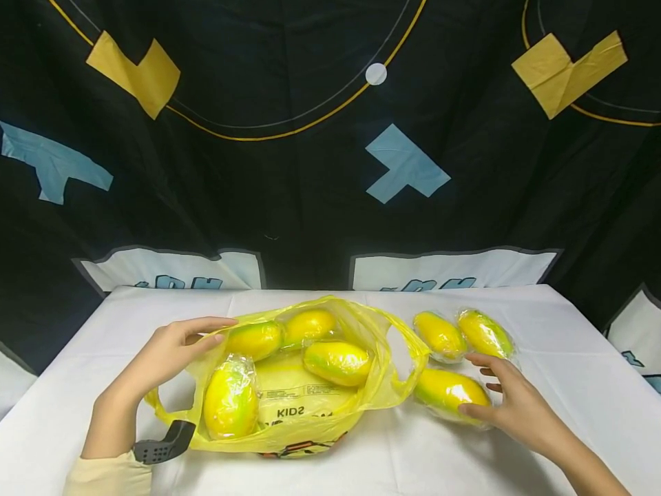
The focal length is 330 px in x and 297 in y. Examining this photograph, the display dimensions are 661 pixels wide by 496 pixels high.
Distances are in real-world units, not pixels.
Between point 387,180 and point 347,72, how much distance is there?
0.186 metres

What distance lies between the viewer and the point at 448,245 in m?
0.667

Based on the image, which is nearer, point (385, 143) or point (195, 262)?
point (385, 143)

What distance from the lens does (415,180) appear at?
557 mm

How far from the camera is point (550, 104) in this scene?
0.491m

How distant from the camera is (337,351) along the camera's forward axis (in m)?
0.514

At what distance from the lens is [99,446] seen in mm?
316

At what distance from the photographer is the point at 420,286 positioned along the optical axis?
74.5 cm

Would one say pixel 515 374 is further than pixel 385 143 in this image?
No

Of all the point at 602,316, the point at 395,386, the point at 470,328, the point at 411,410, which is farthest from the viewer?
the point at 602,316

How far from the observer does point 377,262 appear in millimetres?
695

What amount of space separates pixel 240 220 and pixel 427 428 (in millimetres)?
477

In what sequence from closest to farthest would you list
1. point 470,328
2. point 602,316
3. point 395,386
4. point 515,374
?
point 515,374, point 395,386, point 470,328, point 602,316

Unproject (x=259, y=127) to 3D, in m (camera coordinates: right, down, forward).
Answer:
(-0.102, -0.195, 0.481)

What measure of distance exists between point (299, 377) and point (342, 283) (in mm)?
247

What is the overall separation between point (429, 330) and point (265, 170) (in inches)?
15.87

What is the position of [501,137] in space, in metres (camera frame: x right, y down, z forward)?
(0.265, -0.192, 0.526)

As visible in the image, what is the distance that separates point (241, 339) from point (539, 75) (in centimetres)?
60.6

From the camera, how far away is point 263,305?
0.688 m

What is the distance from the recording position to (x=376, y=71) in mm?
438

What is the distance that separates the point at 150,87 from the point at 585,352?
2.877 feet

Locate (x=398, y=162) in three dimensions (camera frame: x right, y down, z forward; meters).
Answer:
(0.105, -0.148, 0.522)

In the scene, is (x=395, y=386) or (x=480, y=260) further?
(x=480, y=260)
